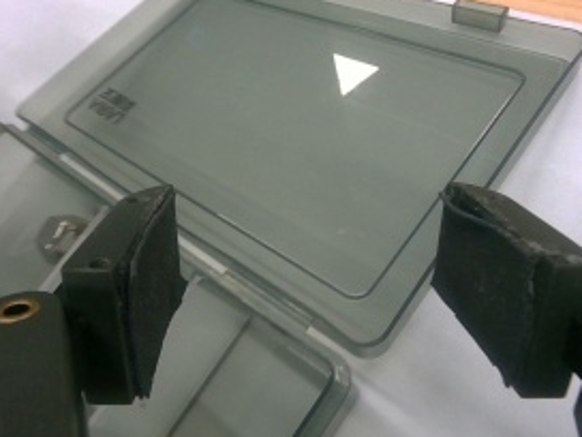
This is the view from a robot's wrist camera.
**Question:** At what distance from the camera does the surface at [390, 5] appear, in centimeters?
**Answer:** Roughly 21.1 centimeters from the viewpoint.

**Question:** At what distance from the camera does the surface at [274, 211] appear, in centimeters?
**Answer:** Roughly 18.3 centimeters from the viewpoint.

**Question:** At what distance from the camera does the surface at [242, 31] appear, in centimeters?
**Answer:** Roughly 23.6 centimeters from the viewpoint.

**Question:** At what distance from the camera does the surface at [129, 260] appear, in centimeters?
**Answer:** Roughly 7.1 centimeters from the viewpoint.

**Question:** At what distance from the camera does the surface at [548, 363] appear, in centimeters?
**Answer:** Roughly 7.2 centimeters from the viewpoint.

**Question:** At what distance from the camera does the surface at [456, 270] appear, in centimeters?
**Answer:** Roughly 9.0 centimeters from the viewpoint.

